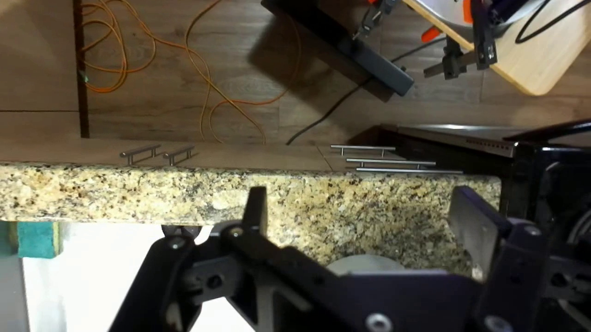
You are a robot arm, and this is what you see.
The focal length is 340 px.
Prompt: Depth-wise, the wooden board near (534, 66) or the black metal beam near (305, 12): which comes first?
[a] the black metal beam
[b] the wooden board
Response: [b] the wooden board

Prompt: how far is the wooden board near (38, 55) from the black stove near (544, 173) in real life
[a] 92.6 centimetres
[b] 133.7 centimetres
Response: [b] 133.7 centimetres

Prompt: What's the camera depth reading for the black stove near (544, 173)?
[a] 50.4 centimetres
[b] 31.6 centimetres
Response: [a] 50.4 centimetres

